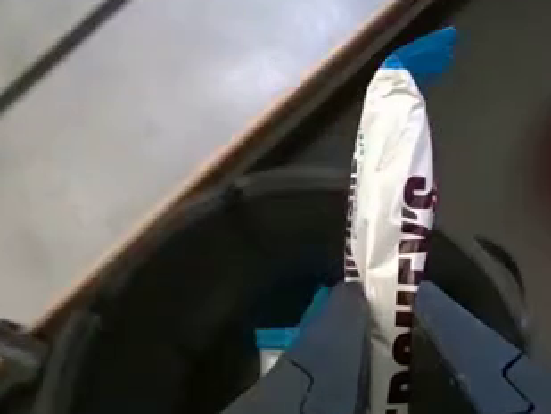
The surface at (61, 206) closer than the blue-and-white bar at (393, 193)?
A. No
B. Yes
A
